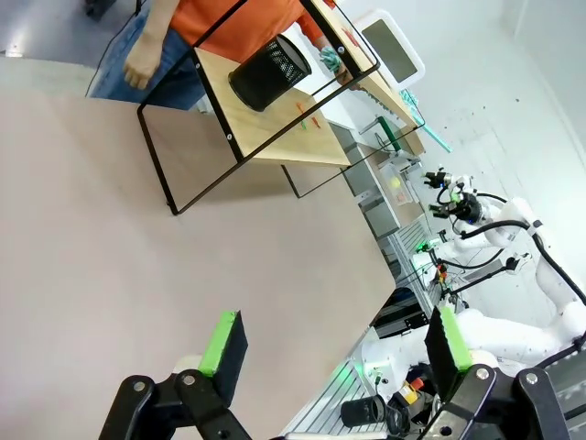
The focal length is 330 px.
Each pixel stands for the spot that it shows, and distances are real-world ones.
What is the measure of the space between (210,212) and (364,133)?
185.6cm

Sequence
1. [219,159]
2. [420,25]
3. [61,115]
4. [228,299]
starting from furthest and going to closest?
1. [420,25]
2. [219,159]
3. [228,299]
4. [61,115]

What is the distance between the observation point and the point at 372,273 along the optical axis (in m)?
1.013

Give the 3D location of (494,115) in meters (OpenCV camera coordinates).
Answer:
(2.337, -1.259, 3.193)

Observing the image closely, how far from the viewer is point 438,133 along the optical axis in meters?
3.587

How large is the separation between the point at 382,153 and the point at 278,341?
213.6 centimetres

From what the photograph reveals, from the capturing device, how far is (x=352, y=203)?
116.6 centimetres

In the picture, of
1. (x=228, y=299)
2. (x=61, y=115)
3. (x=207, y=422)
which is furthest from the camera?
(x=228, y=299)

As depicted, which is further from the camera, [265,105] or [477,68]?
[477,68]

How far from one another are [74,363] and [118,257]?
5.95 inches

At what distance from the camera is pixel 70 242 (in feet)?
1.100

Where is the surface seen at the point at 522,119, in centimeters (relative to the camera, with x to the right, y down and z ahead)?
(262.7, -120.4, 301.4)

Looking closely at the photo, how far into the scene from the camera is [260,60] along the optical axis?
437mm

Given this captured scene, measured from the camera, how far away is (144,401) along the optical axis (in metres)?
0.089

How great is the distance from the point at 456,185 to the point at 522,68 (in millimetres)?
3283

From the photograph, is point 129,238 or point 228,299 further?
point 228,299

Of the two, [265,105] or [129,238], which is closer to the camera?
[129,238]

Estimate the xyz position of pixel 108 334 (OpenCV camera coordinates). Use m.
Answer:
(-0.213, 0.126, 0.328)

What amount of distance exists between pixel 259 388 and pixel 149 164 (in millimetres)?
394

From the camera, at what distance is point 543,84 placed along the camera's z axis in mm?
2779

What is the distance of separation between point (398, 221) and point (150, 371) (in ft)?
6.106

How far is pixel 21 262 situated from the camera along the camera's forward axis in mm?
272

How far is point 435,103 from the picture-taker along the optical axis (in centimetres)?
354.4
